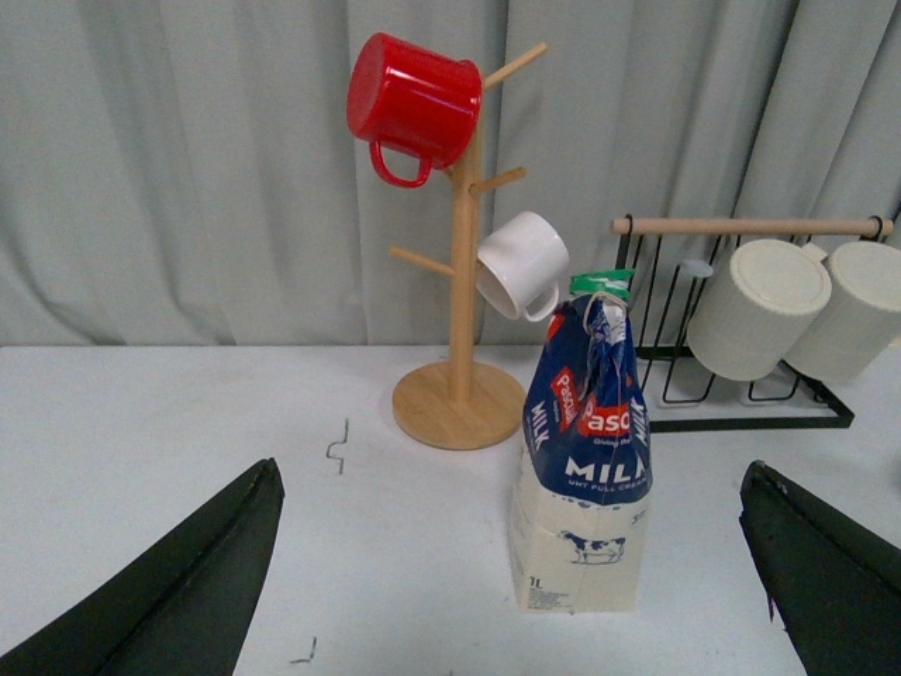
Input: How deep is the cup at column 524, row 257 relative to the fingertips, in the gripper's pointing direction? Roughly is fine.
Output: Approximately 35 cm.
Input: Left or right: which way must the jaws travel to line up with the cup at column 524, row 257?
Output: I'm going with right.
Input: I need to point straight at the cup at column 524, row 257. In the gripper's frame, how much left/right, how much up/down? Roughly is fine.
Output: Go 5 cm to the right and 9 cm down.
